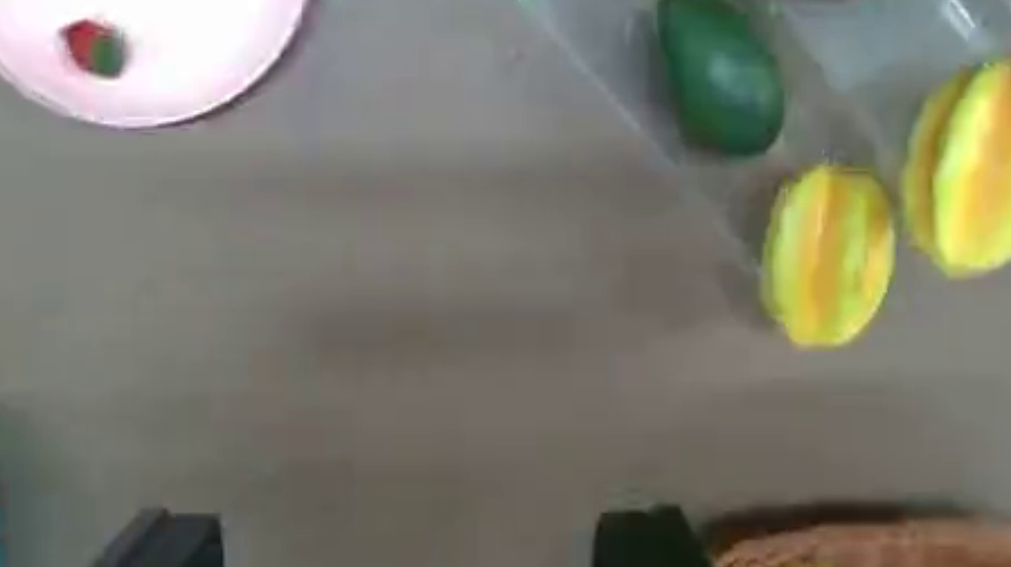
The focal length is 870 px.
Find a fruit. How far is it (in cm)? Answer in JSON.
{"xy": [721, 73], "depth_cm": 44.5}
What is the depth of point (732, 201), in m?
0.55
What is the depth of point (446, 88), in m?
0.52
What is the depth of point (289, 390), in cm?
55.7
